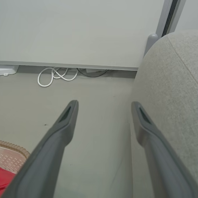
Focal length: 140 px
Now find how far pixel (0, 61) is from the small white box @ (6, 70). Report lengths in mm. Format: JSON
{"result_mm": 51}

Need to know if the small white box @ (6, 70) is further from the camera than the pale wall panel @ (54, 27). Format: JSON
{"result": true}

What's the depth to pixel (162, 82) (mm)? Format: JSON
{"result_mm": 205}

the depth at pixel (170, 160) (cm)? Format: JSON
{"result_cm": 5.9}

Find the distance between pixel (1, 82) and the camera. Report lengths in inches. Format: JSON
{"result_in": 26.8}

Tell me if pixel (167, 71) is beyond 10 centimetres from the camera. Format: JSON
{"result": true}

